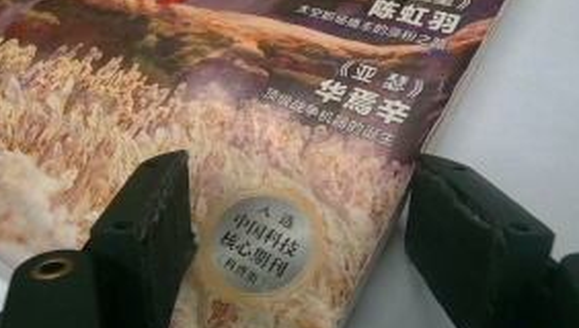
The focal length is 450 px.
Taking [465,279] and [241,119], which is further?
[241,119]

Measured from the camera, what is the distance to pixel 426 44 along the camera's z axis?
12.7 cm

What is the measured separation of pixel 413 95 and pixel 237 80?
0.049 m

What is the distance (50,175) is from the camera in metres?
0.116

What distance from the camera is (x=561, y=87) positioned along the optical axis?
13.0cm

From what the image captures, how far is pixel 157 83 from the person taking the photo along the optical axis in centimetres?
13.0

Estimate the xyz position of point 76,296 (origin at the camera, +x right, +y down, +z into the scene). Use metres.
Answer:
(-0.028, 0.017, 0.056)

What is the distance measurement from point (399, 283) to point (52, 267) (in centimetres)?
7.4

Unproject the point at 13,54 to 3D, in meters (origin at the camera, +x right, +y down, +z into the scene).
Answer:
(-0.090, -0.036, 0.140)

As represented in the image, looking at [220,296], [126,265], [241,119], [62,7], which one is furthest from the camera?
[62,7]

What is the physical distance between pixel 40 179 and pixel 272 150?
63 mm

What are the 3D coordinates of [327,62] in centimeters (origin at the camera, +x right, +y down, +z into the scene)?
(1.1, -2.9, 12.9)

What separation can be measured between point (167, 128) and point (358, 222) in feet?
0.189

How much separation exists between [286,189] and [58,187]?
0.060 m

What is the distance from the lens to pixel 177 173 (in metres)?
0.086

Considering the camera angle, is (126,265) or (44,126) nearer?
(126,265)

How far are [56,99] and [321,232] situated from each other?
88 mm

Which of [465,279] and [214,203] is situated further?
[214,203]

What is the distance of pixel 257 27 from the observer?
0.138m

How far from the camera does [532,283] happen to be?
0.222 ft

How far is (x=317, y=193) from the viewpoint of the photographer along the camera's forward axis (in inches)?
4.23

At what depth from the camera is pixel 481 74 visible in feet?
0.438

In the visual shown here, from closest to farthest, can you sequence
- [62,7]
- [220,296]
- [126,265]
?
[126,265] → [220,296] → [62,7]
